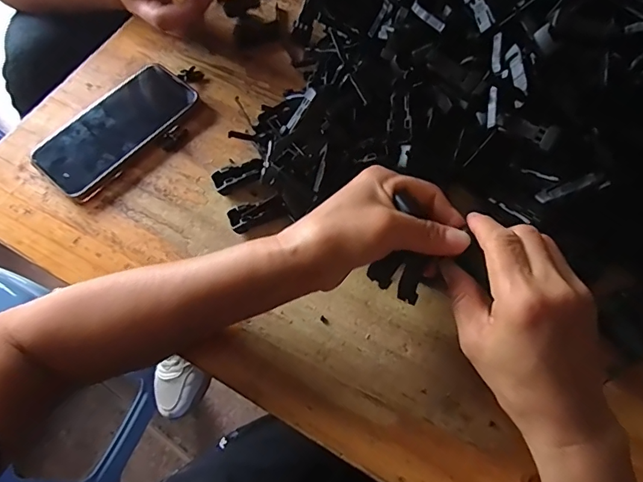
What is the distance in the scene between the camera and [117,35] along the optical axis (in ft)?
1.557

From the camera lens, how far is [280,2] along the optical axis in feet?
1.576

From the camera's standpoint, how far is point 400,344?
337 millimetres

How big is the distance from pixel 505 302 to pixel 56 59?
21.91 inches

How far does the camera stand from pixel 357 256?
0.269 m

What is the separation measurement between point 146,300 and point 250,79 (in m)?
0.256

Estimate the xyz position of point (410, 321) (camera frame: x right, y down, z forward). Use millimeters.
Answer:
(68, 62, 343)

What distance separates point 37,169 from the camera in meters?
0.396

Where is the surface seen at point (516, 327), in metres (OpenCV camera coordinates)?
(0.101, 0.045, 0.231)

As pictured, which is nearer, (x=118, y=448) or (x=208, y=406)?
(x=118, y=448)

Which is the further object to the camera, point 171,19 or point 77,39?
point 77,39

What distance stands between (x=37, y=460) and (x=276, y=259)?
3.294ft

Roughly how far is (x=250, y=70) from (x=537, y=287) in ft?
1.147

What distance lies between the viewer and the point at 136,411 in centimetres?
87.8

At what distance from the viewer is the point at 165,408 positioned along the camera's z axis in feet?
2.346

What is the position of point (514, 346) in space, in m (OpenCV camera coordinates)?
(0.101, 0.055, 0.233)

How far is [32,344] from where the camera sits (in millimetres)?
288

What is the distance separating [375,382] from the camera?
0.325m

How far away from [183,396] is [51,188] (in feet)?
1.435

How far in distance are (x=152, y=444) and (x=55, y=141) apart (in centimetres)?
79.3

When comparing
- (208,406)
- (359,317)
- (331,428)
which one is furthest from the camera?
(208,406)

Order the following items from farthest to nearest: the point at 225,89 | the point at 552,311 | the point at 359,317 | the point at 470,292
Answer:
the point at 225,89 > the point at 359,317 > the point at 470,292 > the point at 552,311

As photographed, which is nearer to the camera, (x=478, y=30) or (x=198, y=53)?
(x=478, y=30)
